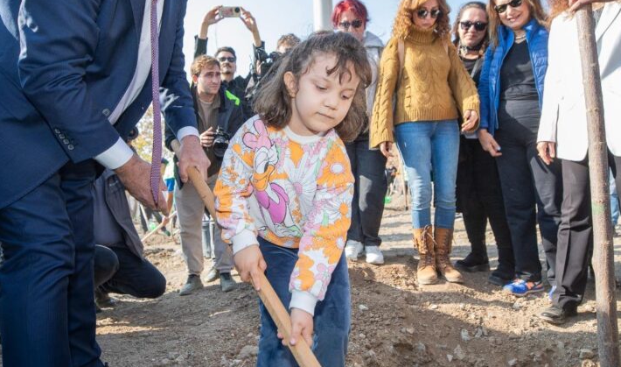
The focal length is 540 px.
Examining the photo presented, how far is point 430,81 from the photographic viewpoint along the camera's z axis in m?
4.20

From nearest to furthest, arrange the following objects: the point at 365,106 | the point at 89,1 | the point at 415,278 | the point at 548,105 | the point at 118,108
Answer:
the point at 89,1 → the point at 118,108 → the point at 365,106 → the point at 548,105 → the point at 415,278

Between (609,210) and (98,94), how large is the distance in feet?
7.26

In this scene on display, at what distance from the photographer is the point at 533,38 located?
161 inches

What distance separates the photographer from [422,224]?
4.34 m

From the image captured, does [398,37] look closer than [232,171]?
No

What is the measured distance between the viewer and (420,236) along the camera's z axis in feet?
14.3

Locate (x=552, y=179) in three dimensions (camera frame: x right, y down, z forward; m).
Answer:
(1.72, -0.03, 3.92)

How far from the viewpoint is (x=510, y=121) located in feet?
13.7

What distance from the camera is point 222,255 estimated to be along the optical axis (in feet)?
16.0

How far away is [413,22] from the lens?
14.0 feet

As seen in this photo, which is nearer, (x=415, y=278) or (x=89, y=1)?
(x=89, y=1)

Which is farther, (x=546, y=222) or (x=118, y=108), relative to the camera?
(x=546, y=222)

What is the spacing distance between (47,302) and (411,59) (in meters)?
3.33

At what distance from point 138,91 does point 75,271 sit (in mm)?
782

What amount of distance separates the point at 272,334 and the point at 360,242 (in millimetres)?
2668

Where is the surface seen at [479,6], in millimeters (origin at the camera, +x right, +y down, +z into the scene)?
(1480, -1552, 4698)

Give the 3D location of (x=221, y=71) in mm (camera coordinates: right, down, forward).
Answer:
(-901, -1136, 5344)

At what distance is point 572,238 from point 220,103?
10.7 ft

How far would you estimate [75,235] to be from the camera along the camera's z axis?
214 cm

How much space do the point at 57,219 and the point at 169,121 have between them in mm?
894

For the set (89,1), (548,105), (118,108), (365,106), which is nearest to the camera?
(89,1)

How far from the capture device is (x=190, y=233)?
495 cm
